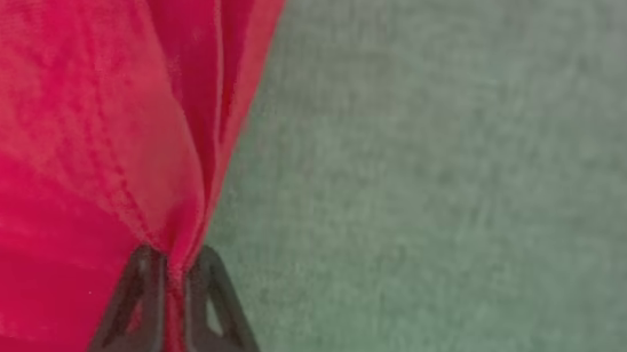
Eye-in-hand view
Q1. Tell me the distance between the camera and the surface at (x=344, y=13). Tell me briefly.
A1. That's 9.1 centimeters.

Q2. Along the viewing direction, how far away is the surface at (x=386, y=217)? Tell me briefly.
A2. About 10.0 centimeters from the camera.

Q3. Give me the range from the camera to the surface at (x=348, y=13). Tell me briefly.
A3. Roughly 9.1 centimeters from the viewpoint.

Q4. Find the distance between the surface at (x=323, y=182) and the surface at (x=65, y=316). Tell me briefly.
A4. About 5.4 centimeters apart.

